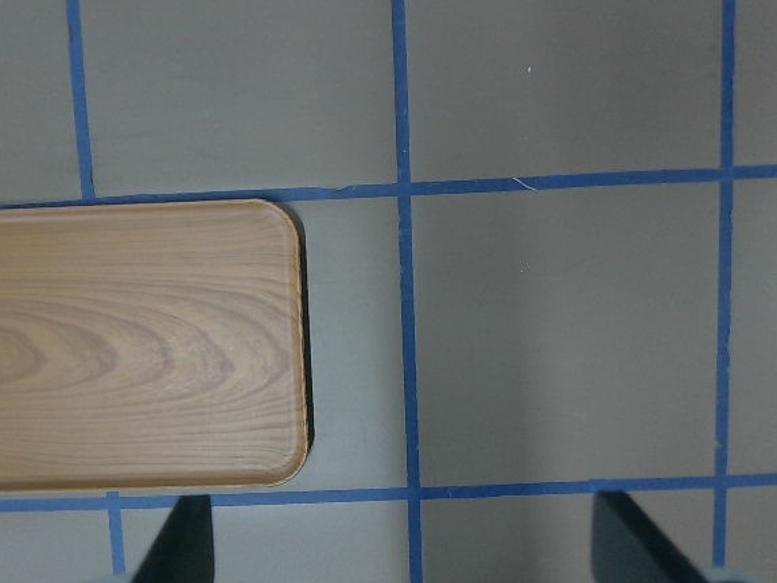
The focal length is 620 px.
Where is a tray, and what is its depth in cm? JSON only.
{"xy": [105, 346], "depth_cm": 49.3}
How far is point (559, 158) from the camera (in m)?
0.473
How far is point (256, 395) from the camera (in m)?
0.494
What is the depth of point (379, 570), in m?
0.507
